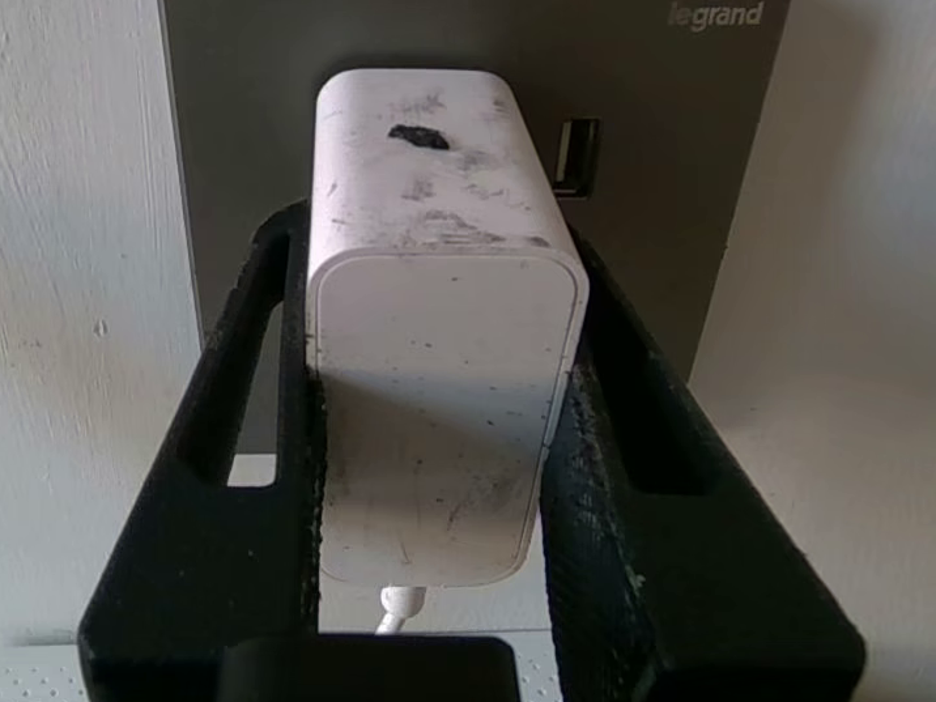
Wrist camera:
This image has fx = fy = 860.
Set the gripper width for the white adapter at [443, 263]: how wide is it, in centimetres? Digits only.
3
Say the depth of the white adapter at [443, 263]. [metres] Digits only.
0.09
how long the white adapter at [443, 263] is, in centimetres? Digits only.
7
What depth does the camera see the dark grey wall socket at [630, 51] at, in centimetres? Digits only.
13
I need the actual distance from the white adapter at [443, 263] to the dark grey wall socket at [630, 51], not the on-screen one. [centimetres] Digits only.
6
